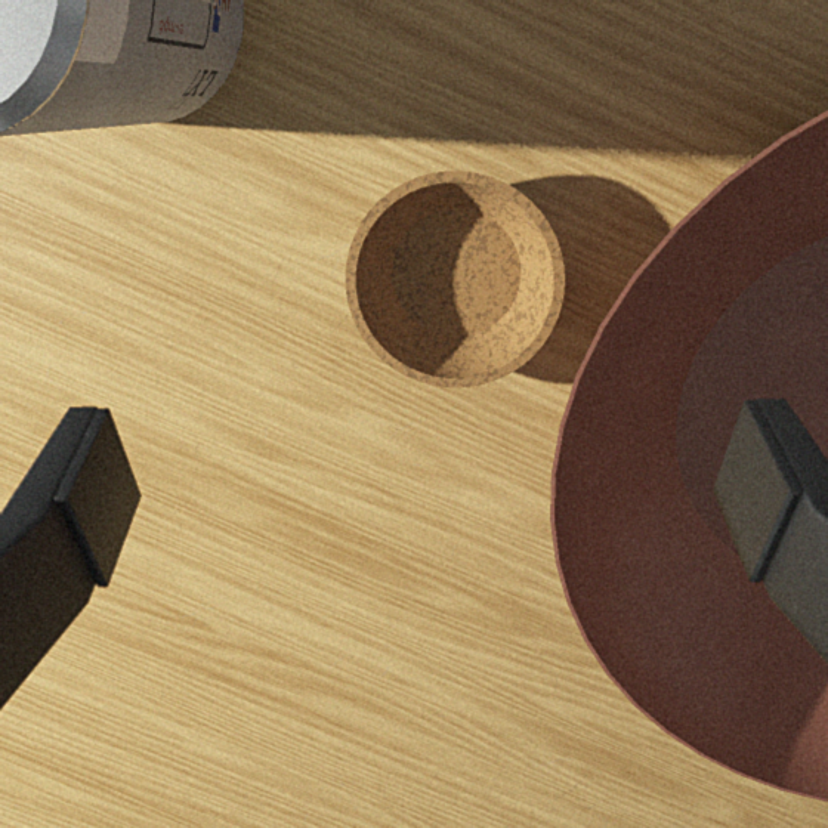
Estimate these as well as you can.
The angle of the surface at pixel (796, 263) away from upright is 89°.
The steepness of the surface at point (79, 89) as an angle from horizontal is 90°.
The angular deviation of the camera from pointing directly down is 23°.
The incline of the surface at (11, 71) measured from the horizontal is 0°.
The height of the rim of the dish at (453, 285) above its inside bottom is 1.7 cm.
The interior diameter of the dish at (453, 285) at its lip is 6.7 cm.
